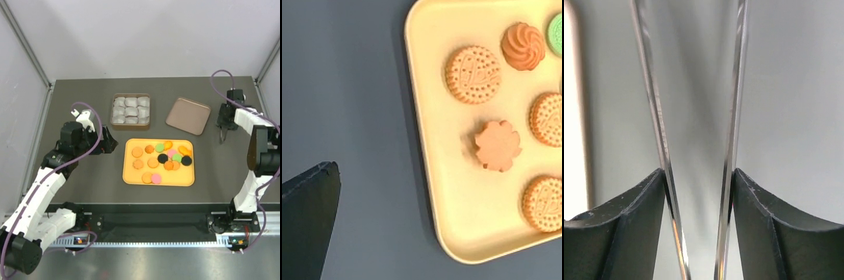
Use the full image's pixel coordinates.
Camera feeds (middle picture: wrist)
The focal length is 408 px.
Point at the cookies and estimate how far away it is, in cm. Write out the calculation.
Pixel: (555, 119)
Endpoints: (548, 145), (558, 94)
Span in the image = sqrt((558 - 548)^2 + (145 - 94)^2) = 52 px
True span: about 4.7 cm
Distance from the camera = focal length * true span / span in the image = 408 * 4.7 / 52 = 36.9 cm
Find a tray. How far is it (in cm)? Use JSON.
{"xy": [455, 211], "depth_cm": 33.2}
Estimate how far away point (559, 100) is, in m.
0.365
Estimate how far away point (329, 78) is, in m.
0.300
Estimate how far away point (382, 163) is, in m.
0.313
